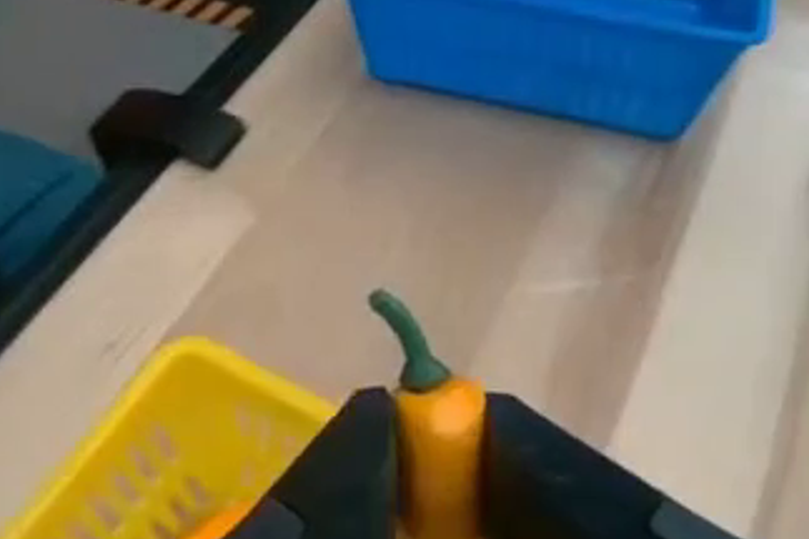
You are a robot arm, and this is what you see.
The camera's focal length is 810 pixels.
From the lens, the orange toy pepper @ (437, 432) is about ten centimetres away.
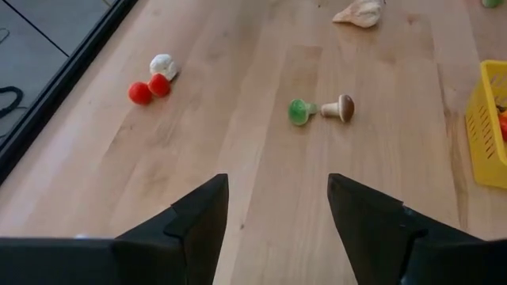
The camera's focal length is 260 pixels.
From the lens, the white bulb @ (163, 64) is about thirty-five centimetres away.
